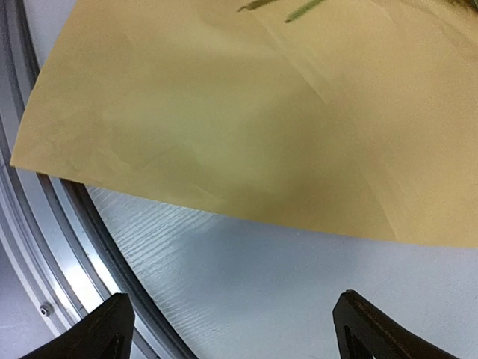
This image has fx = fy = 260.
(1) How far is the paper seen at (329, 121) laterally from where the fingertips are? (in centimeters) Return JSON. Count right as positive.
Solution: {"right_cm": 6.9}
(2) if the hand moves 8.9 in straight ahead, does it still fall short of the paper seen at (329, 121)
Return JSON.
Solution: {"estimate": false}
